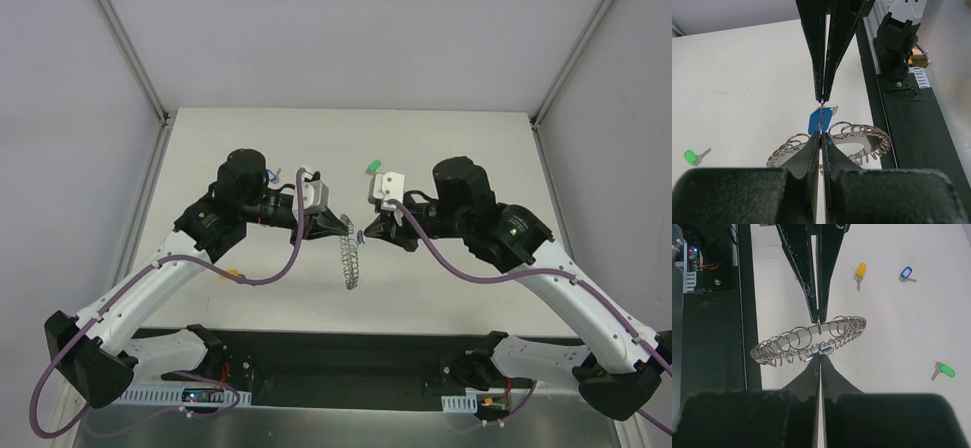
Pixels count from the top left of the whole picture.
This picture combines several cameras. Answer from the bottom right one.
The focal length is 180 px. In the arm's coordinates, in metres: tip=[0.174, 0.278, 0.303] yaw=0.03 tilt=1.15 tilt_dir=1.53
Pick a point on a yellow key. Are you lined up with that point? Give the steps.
Yellow key: at (860, 270)
Spot straight below the gripper: (803, 377)
Gap right in the image ~ 0.154 m
Gap up in the image ~ 0.293 m
Image right, in the arm's axes = (cos(yaw), sin(yaw)) = (cos(0.03), sin(0.03)) = (1.000, 0.030)
Image up, in the arm's axes = (-sin(yaw), cos(yaw)) = (-0.030, 1.000)
Move = gap right * image right + gap up * image up = 0.154 * (1.000, 0.030) + 0.293 * (-0.030, 1.000) = (0.145, 0.298) m
Goal = tip + move = (0.174, 0.278) + (0.145, 0.298) = (0.319, 0.576) m
Distance to move = sqrt(0.145**2 + 0.298**2) = 0.331 m
Lined up (within 0.02 m)? 0.331 >= 0.02, so no
